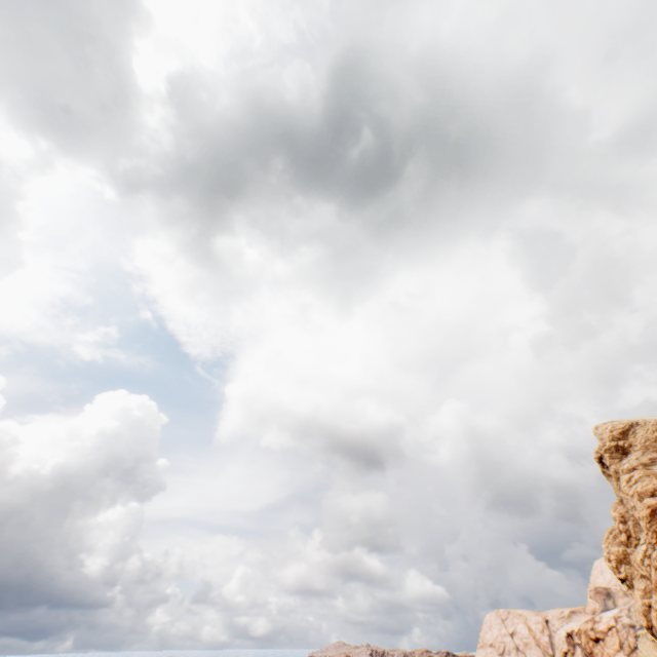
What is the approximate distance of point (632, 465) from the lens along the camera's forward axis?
1297 inches

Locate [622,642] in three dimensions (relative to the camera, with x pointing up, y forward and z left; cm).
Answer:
(-6874, 7200, -6446)

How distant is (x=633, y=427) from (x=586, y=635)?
3140 inches

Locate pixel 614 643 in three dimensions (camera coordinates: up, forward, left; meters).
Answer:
(-70.04, 73.12, -63.64)

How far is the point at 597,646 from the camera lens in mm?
75312

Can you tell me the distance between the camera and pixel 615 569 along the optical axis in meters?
28.5

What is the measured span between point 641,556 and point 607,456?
1217 centimetres

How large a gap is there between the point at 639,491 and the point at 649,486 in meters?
0.96

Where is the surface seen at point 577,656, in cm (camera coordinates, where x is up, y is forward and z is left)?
(-7931, 7944, -6020)

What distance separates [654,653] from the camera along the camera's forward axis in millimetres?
58656

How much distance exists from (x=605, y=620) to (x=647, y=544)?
8190 centimetres

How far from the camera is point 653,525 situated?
77.4ft

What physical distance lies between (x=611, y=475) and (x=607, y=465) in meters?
1.04

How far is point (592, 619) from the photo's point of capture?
256 ft

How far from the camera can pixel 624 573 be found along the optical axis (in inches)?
1086

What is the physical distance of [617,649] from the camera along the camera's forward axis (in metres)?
72.2

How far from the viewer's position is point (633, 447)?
34.3 m
